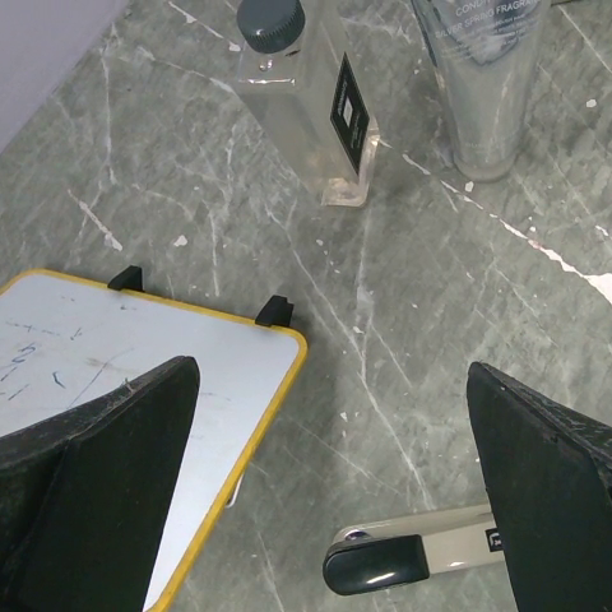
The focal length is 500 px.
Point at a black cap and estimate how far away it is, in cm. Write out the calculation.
Pixel: (269, 24)
Edge pixels: (239, 26), (304, 26)
Apparent span = 304 − 239 = 65 px
Actual span ≈ 3.5 cm
Distance from the camera = focal length × actual span / apparent span = 500 × 3.5 / 65 = 26.9 cm
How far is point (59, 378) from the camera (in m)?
0.368
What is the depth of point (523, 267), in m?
0.371
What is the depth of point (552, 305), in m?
0.359
